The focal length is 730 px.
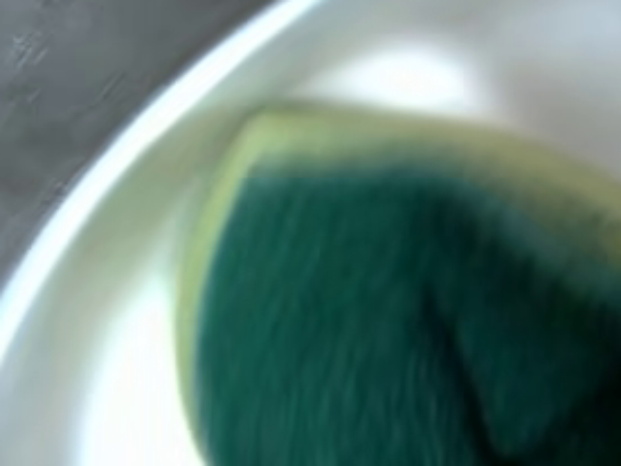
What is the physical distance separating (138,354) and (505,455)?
0.152 ft

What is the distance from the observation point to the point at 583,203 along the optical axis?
0.085m

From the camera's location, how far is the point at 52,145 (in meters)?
0.088

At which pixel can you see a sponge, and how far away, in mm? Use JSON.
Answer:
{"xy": [487, 386], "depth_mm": 81}

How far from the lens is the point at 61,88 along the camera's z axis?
0.283 feet

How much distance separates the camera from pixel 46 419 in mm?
96

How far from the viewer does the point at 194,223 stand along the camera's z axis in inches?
3.58

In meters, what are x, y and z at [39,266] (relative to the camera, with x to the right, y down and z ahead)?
(-0.030, 0.004, 0.091)

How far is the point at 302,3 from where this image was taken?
0.270 feet

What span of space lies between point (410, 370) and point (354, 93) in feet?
0.106

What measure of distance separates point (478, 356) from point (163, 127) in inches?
1.70

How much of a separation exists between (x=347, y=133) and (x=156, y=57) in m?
0.022

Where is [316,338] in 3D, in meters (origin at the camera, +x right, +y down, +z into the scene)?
(0.001, 0.013, 0.089)

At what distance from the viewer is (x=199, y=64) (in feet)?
0.278

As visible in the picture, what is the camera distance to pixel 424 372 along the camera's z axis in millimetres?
83
